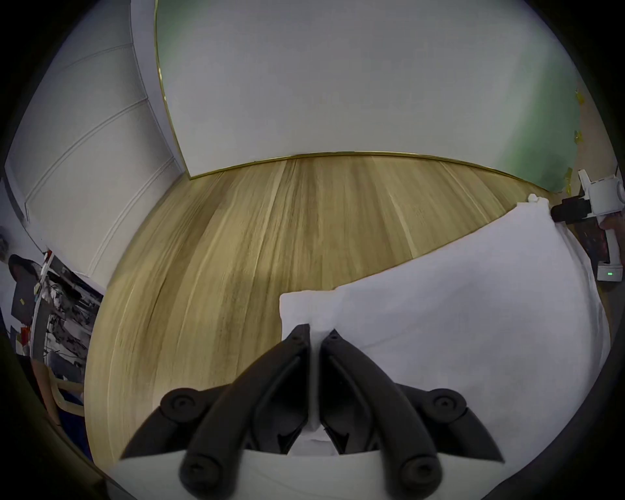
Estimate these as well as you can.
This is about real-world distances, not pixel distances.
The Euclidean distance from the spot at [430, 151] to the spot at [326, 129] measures 187 mm.
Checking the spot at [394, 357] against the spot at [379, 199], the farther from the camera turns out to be the spot at [379, 199].
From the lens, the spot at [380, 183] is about 223 mm away.
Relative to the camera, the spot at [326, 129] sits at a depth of 246 mm.
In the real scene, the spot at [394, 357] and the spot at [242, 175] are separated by 308 mm, point to point.
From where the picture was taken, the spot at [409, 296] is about 126 mm away.
